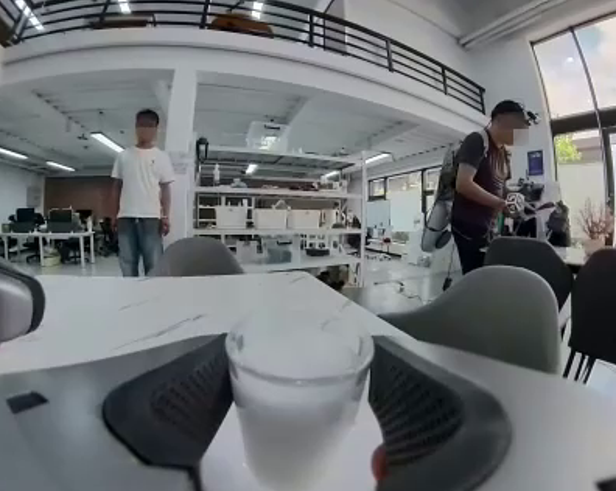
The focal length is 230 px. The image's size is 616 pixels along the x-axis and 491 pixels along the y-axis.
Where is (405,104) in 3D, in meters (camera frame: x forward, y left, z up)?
(2.769, -1.350, 1.898)

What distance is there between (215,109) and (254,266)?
8.819 ft

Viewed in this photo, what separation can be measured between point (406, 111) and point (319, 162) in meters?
1.468

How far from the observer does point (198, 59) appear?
184.0 centimetres

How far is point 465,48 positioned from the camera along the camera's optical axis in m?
3.552

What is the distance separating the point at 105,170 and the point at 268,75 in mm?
6943

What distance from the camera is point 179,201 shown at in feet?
6.647

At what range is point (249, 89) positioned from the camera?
2.752 m

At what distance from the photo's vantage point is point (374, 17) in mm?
2807

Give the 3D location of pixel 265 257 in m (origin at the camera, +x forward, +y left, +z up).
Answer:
(2.730, 0.502, -0.141)

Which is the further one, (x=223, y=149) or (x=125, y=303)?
(x=223, y=149)

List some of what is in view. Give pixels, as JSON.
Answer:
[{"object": "cup", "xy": [297, 398]}]

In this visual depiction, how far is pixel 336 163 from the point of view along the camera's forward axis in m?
2.785

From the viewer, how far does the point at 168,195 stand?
6.239 feet

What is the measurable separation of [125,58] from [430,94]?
3893 millimetres

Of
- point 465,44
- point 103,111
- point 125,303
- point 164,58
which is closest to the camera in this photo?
point 125,303

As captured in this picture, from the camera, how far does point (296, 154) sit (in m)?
2.417
